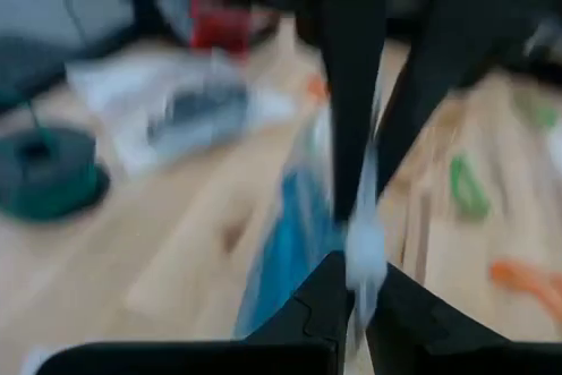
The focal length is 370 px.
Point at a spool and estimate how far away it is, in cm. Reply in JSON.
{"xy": [44, 179], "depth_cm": 22.3}
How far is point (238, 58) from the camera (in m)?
0.442
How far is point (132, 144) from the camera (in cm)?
30.3
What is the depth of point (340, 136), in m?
0.113
